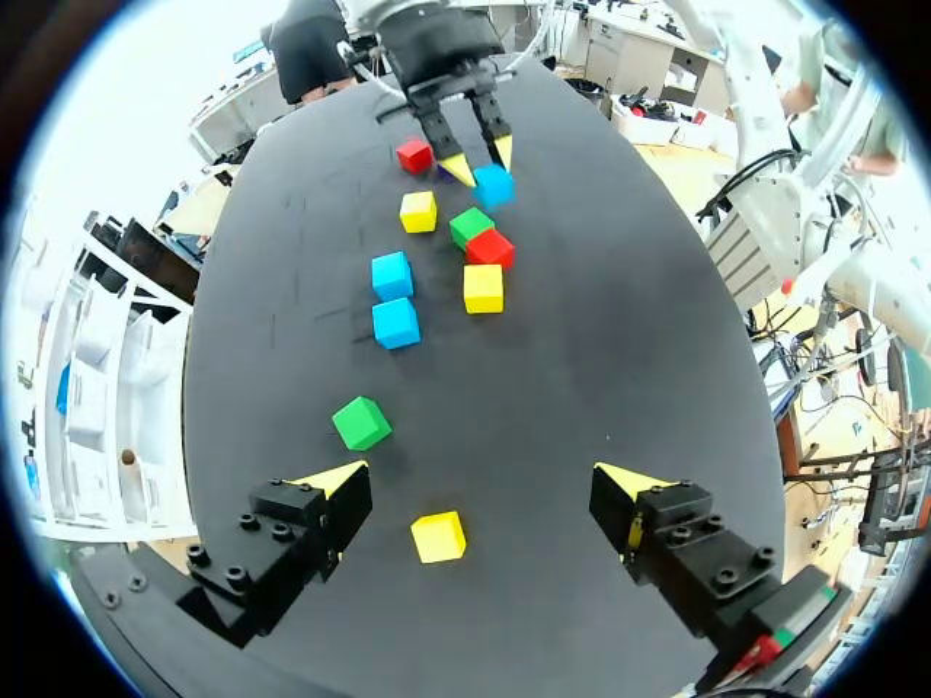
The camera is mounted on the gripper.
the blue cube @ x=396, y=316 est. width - 3.5 centimetres.
